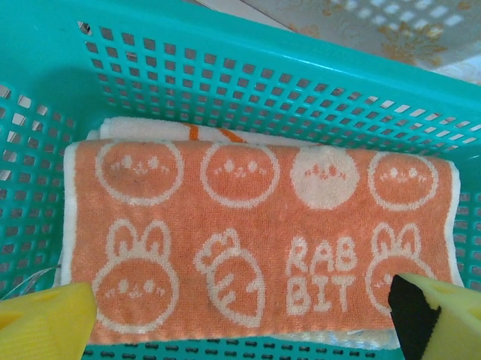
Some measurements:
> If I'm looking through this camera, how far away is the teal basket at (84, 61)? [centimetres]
16.5 centimetres, roughly.
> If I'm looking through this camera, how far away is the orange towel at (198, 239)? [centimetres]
18.1 centimetres, roughly.
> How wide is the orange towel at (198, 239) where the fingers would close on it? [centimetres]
My estimate is 11.8 centimetres.
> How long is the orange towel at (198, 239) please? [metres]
Best guess, 0.254 metres.
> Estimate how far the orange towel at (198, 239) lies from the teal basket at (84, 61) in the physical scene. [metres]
Somewhere around 0.122 metres.
